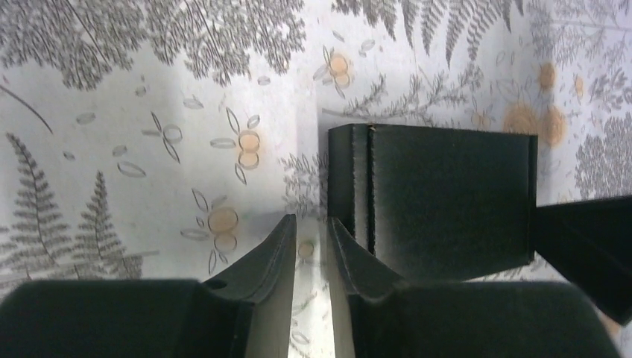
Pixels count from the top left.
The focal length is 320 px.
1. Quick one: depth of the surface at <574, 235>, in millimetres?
177 millimetres
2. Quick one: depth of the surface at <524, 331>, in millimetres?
31 millimetres
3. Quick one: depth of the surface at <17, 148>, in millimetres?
108 millimetres
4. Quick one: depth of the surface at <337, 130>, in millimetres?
149 millimetres
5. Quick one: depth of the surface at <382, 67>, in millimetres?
173 millimetres
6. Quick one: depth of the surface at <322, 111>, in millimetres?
158 millimetres
